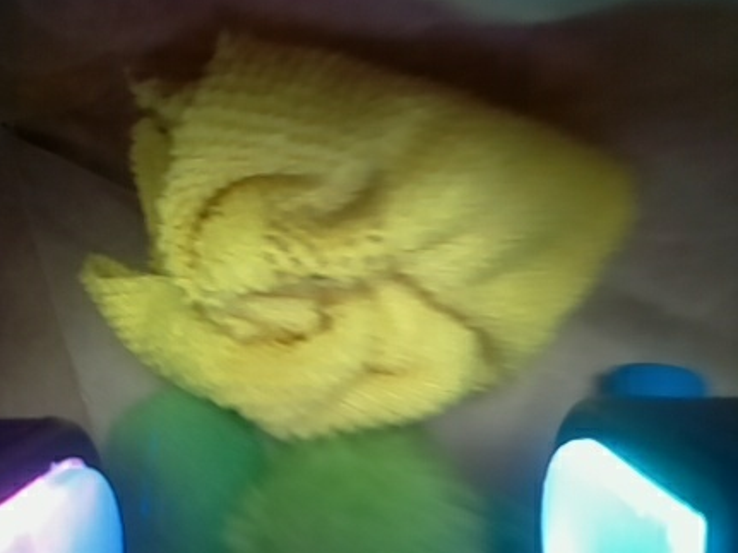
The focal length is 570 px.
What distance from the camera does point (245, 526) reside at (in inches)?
3.02

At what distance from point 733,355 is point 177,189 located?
11.4cm

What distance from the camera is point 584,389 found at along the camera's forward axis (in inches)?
4.59

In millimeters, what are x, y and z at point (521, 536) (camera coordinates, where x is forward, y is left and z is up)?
(109, -29, -49)

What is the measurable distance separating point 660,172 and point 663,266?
0.080 feet

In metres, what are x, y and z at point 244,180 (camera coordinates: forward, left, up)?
(0.069, 0.015, 0.012)

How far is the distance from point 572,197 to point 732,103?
0.086 feet

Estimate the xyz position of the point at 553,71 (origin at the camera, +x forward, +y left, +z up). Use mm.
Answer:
(81, -26, 29)

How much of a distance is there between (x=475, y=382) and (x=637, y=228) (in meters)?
0.04

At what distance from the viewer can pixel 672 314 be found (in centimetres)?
11.8

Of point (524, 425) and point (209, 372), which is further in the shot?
point (524, 425)

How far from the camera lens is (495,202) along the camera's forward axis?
77 millimetres

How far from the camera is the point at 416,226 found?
7.3 centimetres

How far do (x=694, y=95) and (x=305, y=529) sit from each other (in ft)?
0.27

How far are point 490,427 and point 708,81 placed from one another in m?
0.07

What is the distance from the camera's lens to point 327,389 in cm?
7.8

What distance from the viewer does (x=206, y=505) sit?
7.9cm

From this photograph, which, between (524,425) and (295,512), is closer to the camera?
(295,512)

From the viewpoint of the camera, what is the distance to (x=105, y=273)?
92 mm

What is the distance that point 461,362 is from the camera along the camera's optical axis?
0.09 metres
